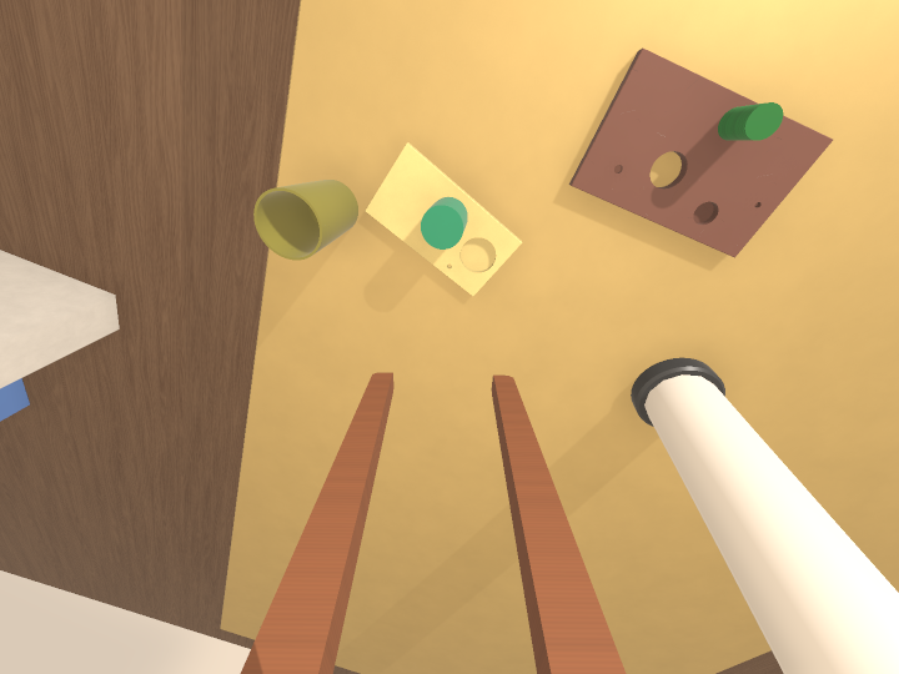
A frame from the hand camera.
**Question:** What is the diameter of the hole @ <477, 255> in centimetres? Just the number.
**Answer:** 3.6

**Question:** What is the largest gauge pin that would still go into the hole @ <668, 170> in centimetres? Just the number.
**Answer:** 2.8

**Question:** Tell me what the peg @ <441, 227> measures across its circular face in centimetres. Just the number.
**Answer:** 3.6

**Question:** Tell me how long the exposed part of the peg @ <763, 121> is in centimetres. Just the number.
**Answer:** 3.5

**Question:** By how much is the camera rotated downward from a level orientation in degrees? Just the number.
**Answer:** 60

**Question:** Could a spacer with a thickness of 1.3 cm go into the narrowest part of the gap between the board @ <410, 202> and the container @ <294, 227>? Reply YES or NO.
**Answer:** NO

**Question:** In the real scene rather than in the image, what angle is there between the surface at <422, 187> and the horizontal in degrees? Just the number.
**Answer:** 0

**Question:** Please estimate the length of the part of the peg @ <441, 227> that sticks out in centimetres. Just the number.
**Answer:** 4.6

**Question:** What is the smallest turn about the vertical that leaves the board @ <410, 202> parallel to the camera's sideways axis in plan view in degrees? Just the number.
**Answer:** 38

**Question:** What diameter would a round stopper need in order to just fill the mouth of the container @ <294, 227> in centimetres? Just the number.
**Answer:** 5.1

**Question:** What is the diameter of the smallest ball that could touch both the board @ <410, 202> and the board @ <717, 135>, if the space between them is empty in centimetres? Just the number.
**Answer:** 6.3

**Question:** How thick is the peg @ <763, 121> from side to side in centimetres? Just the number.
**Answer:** 2.2

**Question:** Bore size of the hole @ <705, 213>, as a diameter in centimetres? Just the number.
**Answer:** 1.9

